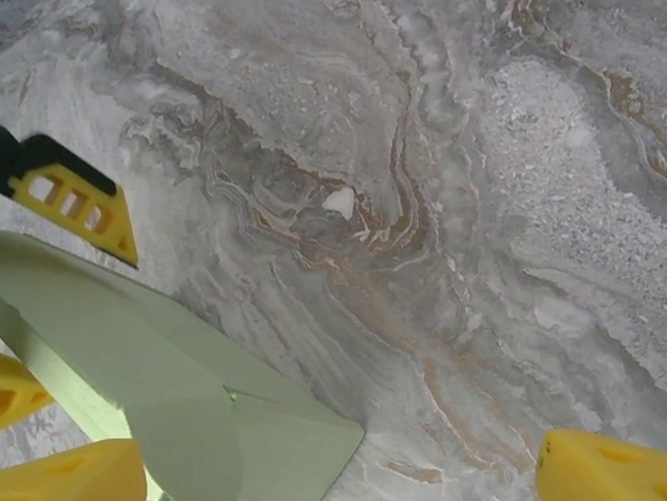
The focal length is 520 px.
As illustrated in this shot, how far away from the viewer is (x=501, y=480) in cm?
20.6

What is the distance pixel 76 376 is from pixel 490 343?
17.0cm

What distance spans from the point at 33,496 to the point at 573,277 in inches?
8.58

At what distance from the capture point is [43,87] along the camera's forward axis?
509mm

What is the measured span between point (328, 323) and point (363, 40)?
19.6 centimetres

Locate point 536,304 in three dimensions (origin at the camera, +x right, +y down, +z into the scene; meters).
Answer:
(0.090, 0.024, 0.230)

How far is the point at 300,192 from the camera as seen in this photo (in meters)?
0.315

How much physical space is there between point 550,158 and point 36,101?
47.7cm

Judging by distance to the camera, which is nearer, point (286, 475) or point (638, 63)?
point (286, 475)

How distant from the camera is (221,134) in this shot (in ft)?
1.206

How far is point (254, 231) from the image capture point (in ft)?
1.039

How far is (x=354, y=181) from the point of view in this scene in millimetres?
301

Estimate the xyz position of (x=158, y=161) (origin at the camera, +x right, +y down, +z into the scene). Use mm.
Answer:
(-129, -66, 385)

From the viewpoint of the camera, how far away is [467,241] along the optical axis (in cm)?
25.7

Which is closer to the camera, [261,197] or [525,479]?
[525,479]

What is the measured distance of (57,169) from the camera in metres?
0.191

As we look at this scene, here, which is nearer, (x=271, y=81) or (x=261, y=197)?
(x=261, y=197)
